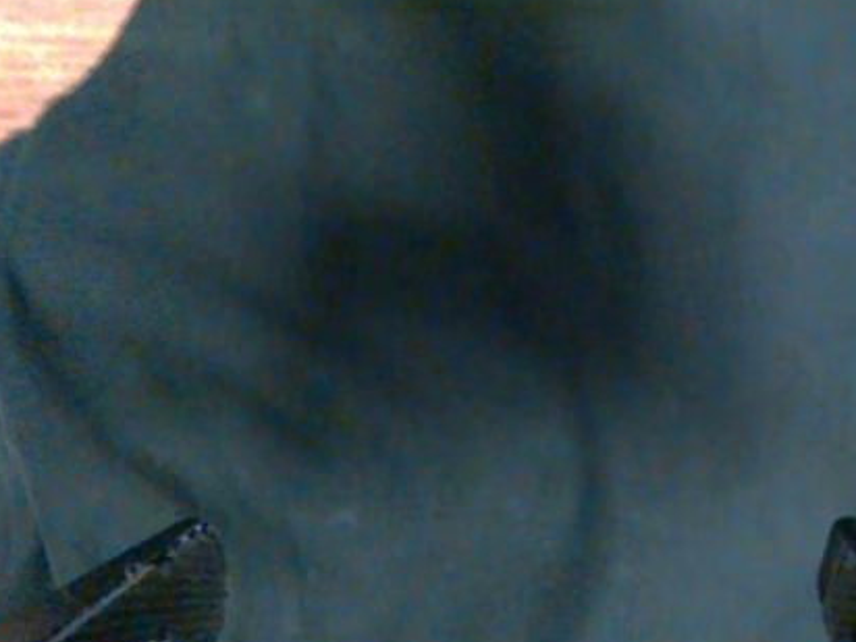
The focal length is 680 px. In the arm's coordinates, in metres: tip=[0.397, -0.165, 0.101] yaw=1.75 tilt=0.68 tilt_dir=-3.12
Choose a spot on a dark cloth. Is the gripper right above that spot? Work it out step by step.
Dark cloth: pixel (518, 273)
Where the gripper would land: (464, 508)
Offset right in the image ~ 0.015 m
Offset up in the image ~ 0.071 m
Image right, in the arm's axes = (cos(yaw), sin(yaw)) = (cos(1.75), sin(1.75)) = (-0.178, 0.984)
Image up, in the arm's axes = (-sin(yaw), cos(yaw)) = (-0.984, -0.178)
Move = offset right * image right + offset up * image up = 0.015 * (-0.178, 0.984) + 0.071 * (-0.984, -0.178) = (-0.073, 0.002) m
Goal = tip + move = (0.397, -0.165) + (-0.073, 0.002) = (0.324, -0.163) m
Distance to move = sqrt((-0.073)**2 + 0.002**2) = 0.073 m
Lined up (within 0.02 m)? 0.073 >= 0.02, so no
